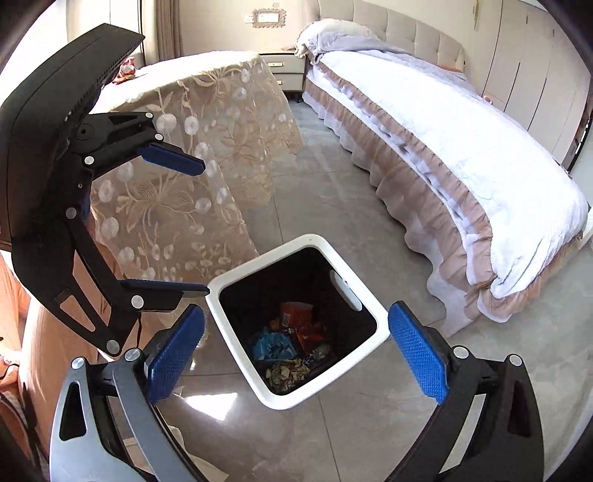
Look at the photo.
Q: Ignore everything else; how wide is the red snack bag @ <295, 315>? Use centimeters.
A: I'd put it at 6.9 centimeters.
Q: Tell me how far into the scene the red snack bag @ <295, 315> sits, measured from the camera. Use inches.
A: About 19.3 inches.
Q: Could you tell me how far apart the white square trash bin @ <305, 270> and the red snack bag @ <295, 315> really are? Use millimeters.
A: It's about 131 millimeters.
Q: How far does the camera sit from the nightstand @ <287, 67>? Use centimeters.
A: 130.7 centimeters from the camera.
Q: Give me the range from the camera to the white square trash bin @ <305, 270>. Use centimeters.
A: It's 42.1 centimeters away.
